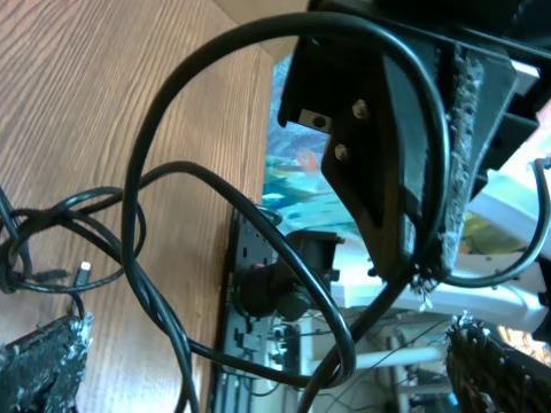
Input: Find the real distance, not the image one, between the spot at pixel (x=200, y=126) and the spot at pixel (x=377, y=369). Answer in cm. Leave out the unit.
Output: 219.1
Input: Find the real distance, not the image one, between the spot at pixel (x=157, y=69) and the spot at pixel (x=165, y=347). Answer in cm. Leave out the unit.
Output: 39.0
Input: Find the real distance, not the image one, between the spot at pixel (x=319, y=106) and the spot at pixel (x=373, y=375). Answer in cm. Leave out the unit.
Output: 239.1
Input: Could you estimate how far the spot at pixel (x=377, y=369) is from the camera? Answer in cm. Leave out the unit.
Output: 230.1
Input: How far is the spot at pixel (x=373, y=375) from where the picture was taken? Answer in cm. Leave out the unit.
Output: 223.7
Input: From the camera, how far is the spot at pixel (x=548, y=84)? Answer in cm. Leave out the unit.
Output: 14.5
